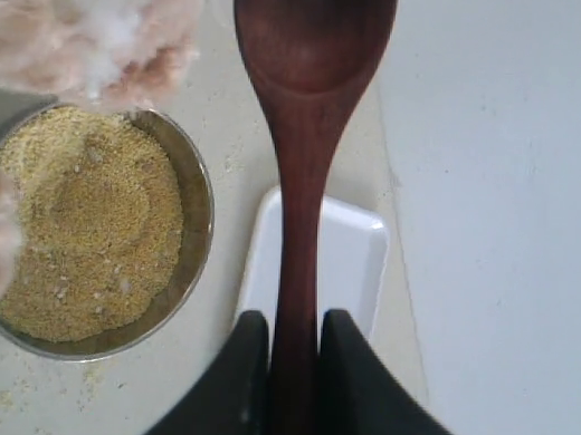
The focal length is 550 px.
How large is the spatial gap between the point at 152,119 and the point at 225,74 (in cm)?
11.6

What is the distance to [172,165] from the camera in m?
0.335

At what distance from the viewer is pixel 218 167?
416 millimetres

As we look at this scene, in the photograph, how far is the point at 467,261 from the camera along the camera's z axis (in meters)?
0.572

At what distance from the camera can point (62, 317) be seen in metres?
0.295

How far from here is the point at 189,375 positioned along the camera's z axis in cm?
41.9

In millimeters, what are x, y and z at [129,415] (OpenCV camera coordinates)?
(-110, 136, 385)

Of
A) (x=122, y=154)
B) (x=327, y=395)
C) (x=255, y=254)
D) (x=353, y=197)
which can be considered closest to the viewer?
(x=327, y=395)

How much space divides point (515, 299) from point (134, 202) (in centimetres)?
40.1

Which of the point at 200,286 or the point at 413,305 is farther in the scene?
the point at 413,305

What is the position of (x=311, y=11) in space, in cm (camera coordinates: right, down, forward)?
(0.4, -4.1, 10.9)

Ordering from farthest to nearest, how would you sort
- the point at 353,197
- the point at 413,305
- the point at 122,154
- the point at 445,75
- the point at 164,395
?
1. the point at 413,305
2. the point at 353,197
3. the point at 445,75
4. the point at 164,395
5. the point at 122,154

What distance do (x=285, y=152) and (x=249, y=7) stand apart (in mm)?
30

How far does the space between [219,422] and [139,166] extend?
10.39 inches

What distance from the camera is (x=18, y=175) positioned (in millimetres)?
271

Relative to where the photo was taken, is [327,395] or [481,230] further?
[481,230]

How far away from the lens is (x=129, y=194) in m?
0.322

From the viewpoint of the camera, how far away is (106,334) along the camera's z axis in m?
0.312

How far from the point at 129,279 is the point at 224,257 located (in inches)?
4.61

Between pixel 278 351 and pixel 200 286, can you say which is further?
pixel 200 286

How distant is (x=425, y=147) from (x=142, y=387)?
1.123ft

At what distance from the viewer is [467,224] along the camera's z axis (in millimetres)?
553

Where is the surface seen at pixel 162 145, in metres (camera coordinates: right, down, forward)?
(-0.076, -0.043, 0.327)
